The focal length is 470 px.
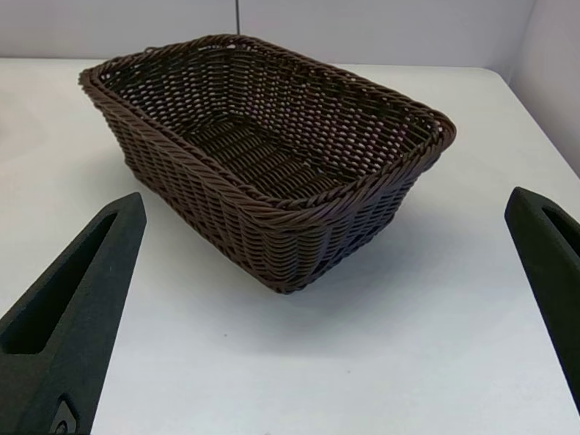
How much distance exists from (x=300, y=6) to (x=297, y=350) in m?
0.52

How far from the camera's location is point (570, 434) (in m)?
0.27

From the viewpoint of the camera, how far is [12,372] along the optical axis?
0.07m

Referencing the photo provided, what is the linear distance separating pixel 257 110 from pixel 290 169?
96 millimetres

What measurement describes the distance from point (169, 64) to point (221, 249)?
0.23 metres

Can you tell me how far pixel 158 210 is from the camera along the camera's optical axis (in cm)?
42.5

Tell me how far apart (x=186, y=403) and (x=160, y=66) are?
0.34m

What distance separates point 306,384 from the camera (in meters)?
0.29

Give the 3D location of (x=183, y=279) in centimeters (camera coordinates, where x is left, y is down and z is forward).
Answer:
(8.2, 4.8, 36.0)

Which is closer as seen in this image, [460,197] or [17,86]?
[460,197]

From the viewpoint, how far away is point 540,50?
0.63 metres

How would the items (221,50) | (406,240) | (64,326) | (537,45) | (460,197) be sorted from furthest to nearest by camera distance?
1. (537,45)
2. (221,50)
3. (460,197)
4. (406,240)
5. (64,326)

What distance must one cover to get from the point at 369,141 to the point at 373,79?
0.933 feet

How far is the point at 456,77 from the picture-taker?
674 millimetres

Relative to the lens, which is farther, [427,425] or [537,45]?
[537,45]

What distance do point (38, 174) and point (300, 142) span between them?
26.7cm

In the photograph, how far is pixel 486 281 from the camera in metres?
0.36

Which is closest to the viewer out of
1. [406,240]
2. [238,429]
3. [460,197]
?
[238,429]

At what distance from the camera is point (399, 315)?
0.33 m

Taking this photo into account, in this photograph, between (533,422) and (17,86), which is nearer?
(533,422)

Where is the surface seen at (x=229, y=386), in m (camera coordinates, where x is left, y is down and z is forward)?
(0.037, 0.104, 0.289)

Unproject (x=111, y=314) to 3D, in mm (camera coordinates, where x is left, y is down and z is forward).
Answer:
(38, 20, 99)

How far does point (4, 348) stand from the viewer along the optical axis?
0.251 ft
